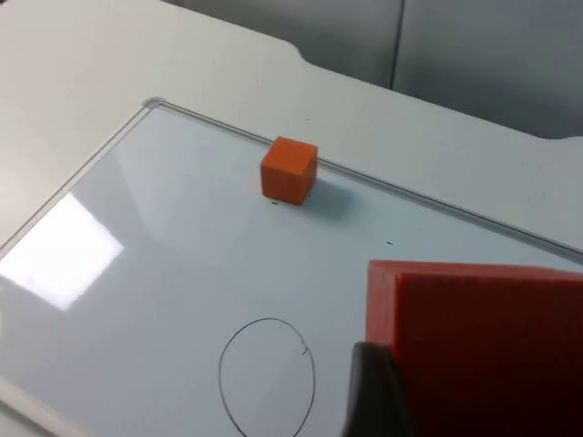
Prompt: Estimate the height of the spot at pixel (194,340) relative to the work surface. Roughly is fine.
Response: 0cm.

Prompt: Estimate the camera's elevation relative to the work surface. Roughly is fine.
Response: 49cm.

